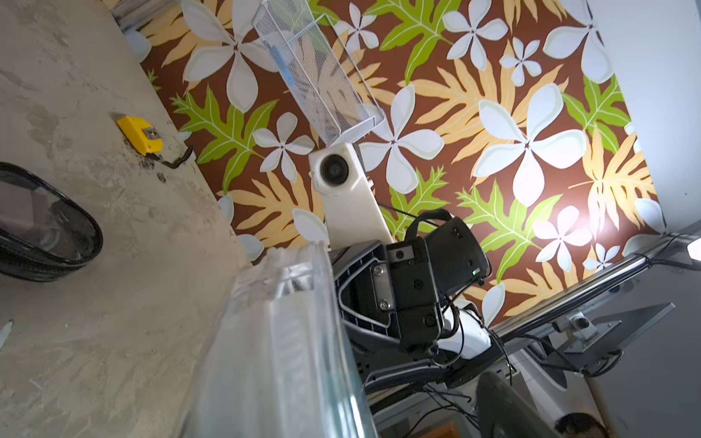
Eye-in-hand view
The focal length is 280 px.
How far is pixel [236, 133] located from pixel [455, 151]? Measure in centimetres. Roughly is fine. Just the number.
Answer: 53
What's the distance from my viewpoint to pixel [455, 151]? Measure in centimetres. Roughly is fine. Just the number.
Answer: 67
Pixel [486, 263] and pixel [152, 60]: which of them is farther from the lens?
Answer: pixel [152, 60]
How far does the camera sit from pixel [31, 318]? Measure in centimetres. Roughly is fine. Just the number.
Answer: 25
Is pixel [236, 133] farther from the camera than pixel [139, 165], or is it the other way around?
Answer: pixel [236, 133]
Could you tell me how far apart pixel [152, 60] and pixel [31, 318] really are? Measure in centimetres. Roughly is fine. Just the number.
Answer: 64
